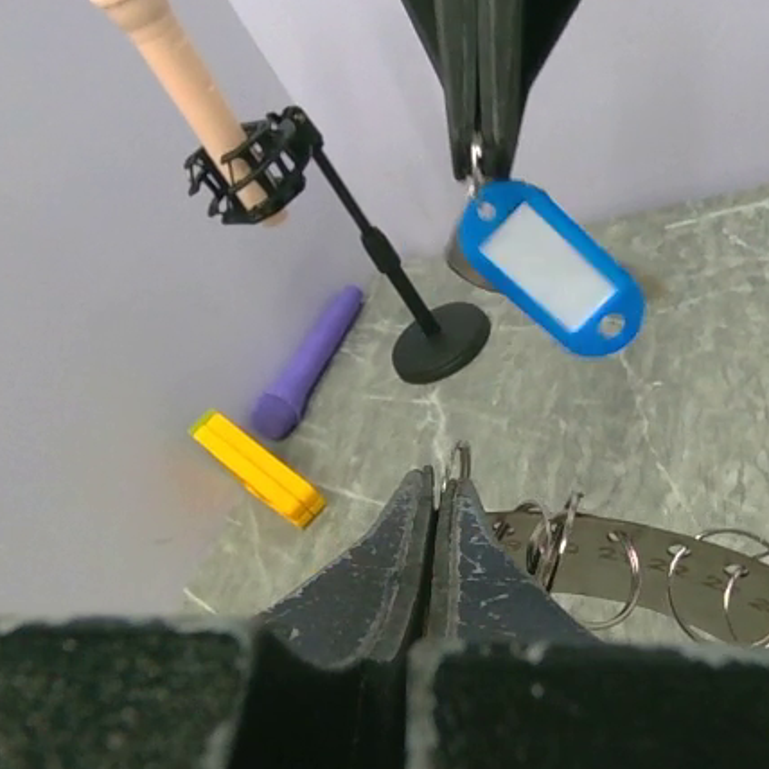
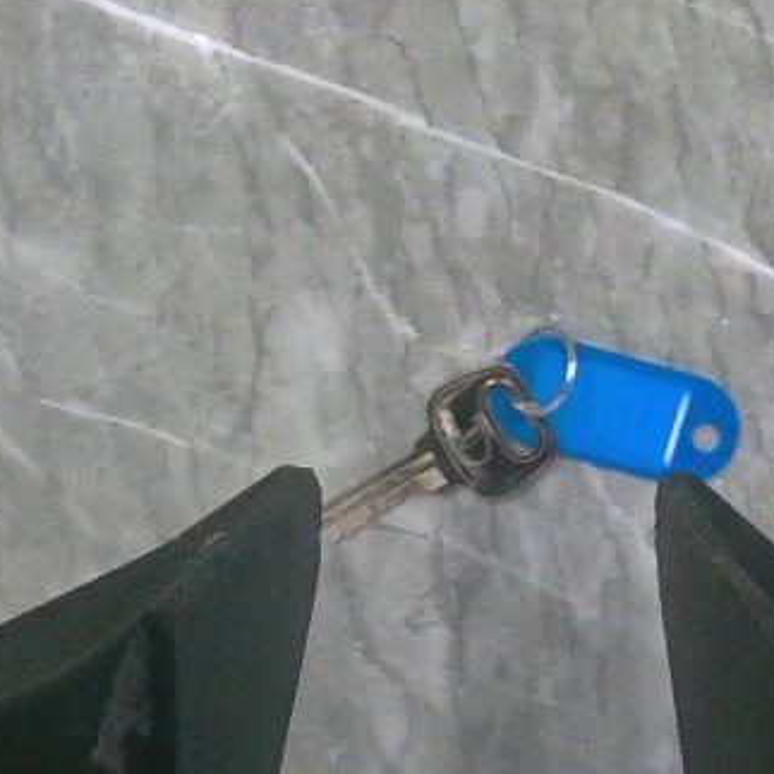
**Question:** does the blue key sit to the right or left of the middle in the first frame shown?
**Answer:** right

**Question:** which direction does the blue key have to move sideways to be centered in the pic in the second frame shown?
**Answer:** left

